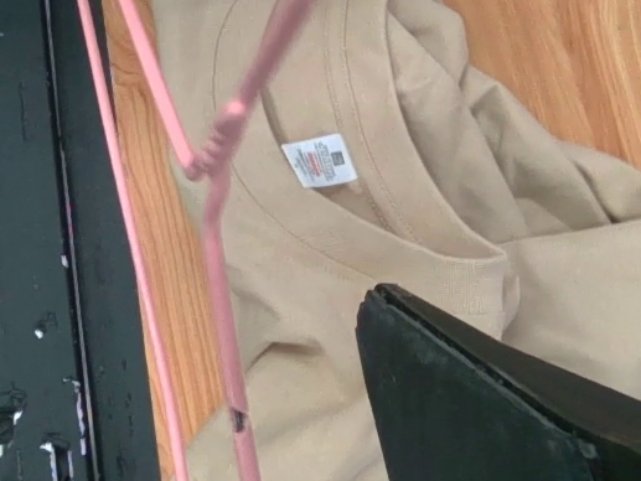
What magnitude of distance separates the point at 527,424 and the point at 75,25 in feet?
1.489

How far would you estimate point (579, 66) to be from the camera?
0.485 meters

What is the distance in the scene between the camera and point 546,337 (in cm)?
40.1

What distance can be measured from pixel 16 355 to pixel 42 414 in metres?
0.037

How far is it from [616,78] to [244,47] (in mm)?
211

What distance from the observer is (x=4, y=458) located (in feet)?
1.396

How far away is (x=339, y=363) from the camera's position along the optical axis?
348 millimetres

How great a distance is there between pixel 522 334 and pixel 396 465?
28.0cm

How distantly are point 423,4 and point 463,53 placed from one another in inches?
1.26

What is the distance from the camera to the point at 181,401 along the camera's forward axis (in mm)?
440

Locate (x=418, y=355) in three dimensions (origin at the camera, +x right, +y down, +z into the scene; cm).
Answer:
(1.3, 1.7, 12.4)

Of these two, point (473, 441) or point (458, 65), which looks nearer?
point (473, 441)

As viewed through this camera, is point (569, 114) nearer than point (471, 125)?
No

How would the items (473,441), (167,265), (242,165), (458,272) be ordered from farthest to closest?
(167,265)
(242,165)
(458,272)
(473,441)

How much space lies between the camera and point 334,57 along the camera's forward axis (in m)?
0.403

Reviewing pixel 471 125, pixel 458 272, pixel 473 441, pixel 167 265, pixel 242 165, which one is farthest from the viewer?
pixel 167 265

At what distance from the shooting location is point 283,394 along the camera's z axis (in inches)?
14.14

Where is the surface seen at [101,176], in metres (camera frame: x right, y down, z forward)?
(-0.130, -0.038, 0.464)

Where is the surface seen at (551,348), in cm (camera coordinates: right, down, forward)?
(10.1, 4.9, 40.1)

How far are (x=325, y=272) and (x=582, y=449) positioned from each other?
0.288m

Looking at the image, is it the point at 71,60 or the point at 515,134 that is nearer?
the point at 515,134

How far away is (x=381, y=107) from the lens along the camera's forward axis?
39.6cm

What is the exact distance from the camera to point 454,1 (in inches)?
19.25
